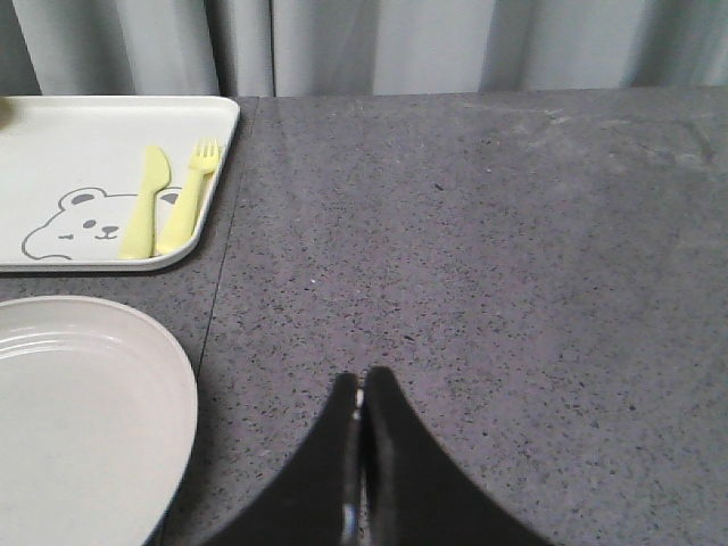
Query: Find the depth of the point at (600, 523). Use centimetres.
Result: 25.6
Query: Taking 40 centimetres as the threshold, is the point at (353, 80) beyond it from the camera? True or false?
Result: true
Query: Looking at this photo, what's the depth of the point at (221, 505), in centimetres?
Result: 26.4
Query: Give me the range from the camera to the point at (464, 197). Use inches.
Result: 18.3
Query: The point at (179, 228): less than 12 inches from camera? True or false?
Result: false
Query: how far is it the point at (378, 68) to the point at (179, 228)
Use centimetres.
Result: 32.8
